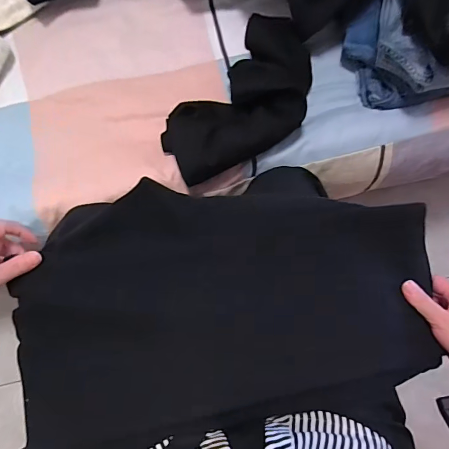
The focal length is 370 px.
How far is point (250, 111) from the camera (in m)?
0.528
